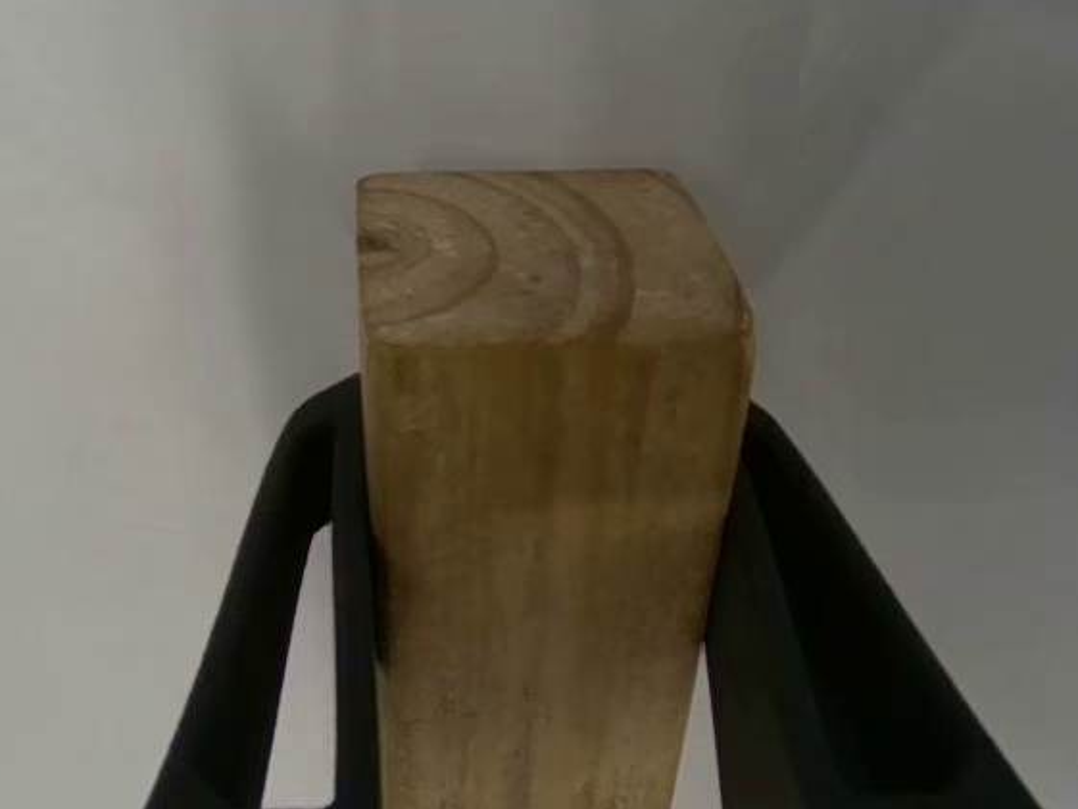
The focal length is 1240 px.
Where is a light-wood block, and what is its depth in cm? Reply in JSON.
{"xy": [544, 515], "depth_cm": 9.8}
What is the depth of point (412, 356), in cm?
9.0
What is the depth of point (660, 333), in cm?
9.0
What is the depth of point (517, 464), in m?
0.095
